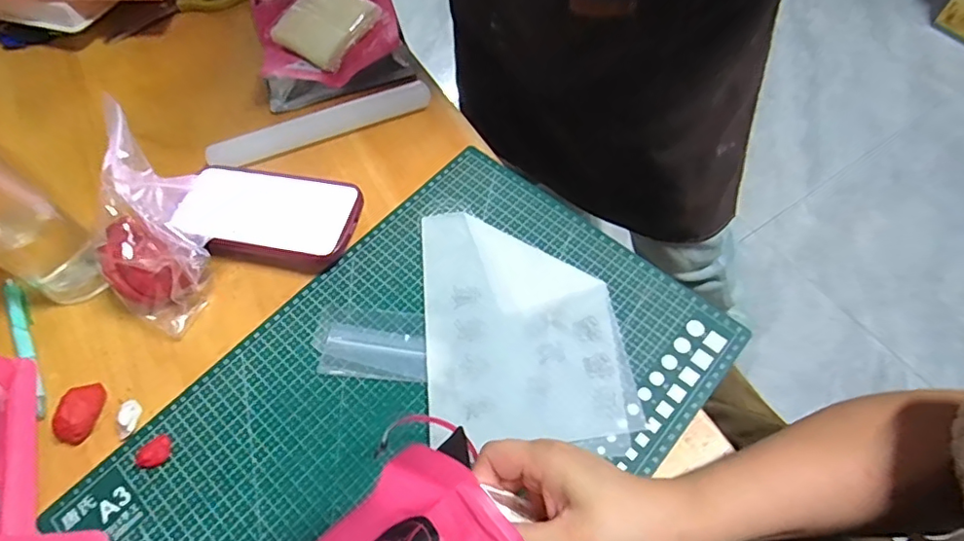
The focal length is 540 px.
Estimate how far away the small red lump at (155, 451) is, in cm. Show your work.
Opposite edges: (137, 466), (171, 440)
True span across the view ~ 3.1 cm
Apparent span = sqrt((171 - 137)**2 + (466 - 440)**2) = 43 px
Distance = focal length * true span / apparent span = 540 * 3.1 / 43 = 38.9 cm
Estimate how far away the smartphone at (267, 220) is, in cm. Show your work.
Opposite edges: (180, 203), (353, 236)
True span across the view ~ 15.6 cm
Apparent span = sqrt((353 - 180)**2 + (236 - 203)**2) = 176 px
Distance = focal length * true span / apparent span = 540 * 15.6 / 176 = 47.9 cm
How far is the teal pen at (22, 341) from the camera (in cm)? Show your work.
Opposite edges: (10, 278), (39, 420)
True span across the view ~ 11.8 cm
Apparent span = sqrt((39 - 10)**2 + (420 - 278)**2) = 145 px
Distance = focal length * true span / apparent span = 540 * 11.8 / 145 = 43.9 cm
